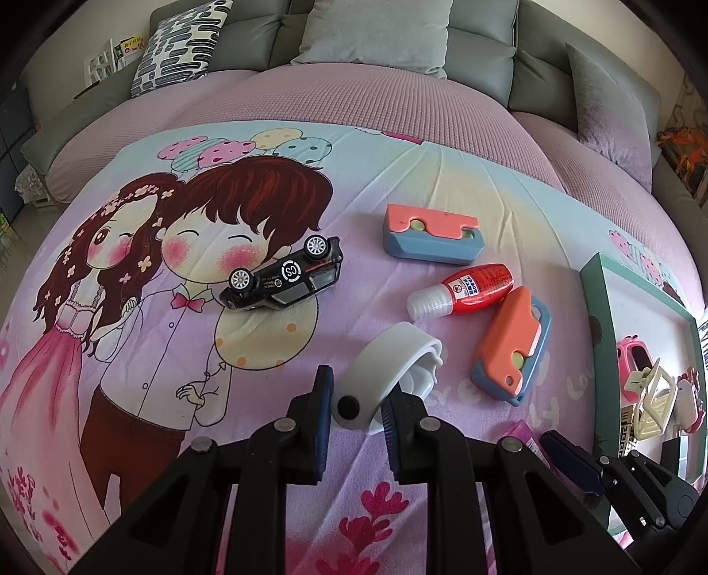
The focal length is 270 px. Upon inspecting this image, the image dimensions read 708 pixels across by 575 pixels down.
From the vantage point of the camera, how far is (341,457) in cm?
11.8

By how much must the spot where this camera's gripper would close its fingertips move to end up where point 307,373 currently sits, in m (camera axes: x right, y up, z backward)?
(-0.024, -0.002, -0.009)

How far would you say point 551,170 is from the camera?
0.338 m

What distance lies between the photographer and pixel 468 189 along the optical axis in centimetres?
22.3

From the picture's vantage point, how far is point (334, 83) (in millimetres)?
385

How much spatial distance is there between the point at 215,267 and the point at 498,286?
0.186 meters

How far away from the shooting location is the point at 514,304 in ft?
0.480

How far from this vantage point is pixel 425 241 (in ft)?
0.543

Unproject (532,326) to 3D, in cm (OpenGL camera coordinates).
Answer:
(11.0, -1.3, -14.0)

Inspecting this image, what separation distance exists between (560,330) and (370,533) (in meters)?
0.184

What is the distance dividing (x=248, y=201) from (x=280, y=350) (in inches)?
4.90

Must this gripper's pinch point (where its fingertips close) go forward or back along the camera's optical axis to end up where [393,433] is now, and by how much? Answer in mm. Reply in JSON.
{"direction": "back", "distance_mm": 52}

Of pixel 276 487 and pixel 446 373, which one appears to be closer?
pixel 276 487

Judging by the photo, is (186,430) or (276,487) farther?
(186,430)

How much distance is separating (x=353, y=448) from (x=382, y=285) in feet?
0.316

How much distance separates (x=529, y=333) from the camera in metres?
0.138

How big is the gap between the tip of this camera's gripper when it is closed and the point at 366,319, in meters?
0.038

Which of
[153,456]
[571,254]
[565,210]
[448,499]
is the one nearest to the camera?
[448,499]

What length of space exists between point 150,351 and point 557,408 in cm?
26.6

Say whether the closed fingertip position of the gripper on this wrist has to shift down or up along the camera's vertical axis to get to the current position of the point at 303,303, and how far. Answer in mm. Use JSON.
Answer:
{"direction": "up", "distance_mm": 35}

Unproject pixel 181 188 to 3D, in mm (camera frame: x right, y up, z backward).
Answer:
(-159, 108, -199)

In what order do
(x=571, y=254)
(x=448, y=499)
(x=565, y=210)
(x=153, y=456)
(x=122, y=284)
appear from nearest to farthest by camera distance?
(x=448, y=499) < (x=153, y=456) < (x=122, y=284) < (x=571, y=254) < (x=565, y=210)

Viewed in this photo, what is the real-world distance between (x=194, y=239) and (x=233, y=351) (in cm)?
9.6

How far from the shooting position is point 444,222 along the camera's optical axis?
17.3 cm

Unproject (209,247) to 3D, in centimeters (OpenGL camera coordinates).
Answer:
(-10.2, 4.1, -17.1)

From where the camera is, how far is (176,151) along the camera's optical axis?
0.777 feet

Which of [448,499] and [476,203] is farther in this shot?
[476,203]
